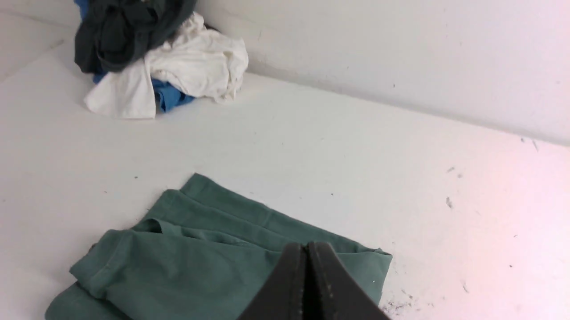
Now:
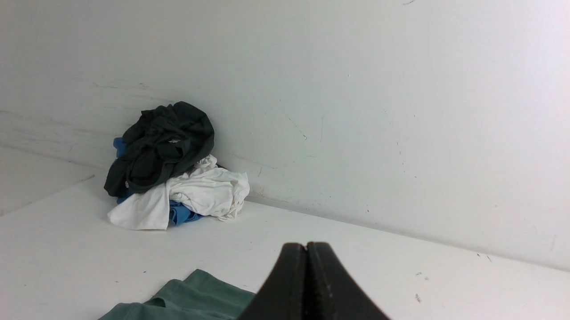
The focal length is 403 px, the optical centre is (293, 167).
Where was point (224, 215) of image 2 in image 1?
[221, 96]
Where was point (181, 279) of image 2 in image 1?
[178, 188]
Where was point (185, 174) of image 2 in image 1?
[166, 44]
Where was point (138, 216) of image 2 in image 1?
[119, 102]
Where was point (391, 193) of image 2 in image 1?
[426, 65]
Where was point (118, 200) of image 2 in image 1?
[94, 78]
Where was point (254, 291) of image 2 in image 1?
[262, 200]
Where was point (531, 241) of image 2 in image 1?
out of view
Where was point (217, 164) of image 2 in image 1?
[205, 25]
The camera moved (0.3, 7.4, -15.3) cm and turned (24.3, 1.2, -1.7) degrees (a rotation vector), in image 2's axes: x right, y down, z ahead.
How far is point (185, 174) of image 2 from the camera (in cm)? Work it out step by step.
Same point in image 1: (166, 44)
Lens distortion: small
Corrected for the turn = (166, 44) rotated by (-24.3, -1.2, 1.7) degrees = (163, 215)
Shift in y = 215 - 174 = 41 px
Pixels from centre = 215 - 167 = 48 px
Depth = (focal length · move down - pixels from centre · move ahead) / shift = (403 · 7.4 - 48 · (-15.3)) / 41 = (2982.2 - (-734.4)) / 41 = 3716.6 / 41 = 90.6 cm
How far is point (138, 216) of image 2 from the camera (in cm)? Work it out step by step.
Same point in image 1: (119, 102)
Lens distortion: small
Corrected for the turn = (119, 102) rotated by (-24.3, -1.2, 1.7) degrees = (105, 271)
Shift in y = 271 - 216 = 55 px
Pixels from centre = 271 - 167 = 104 px
Depth = (focal length · move down - pixels from centre · move ahead) / shift = (403 · 7.4 - 104 · (-15.3)) / 55 = (2982.2 - (-1591.2)) / 55 = 4573.4 / 55 = 83.2 cm
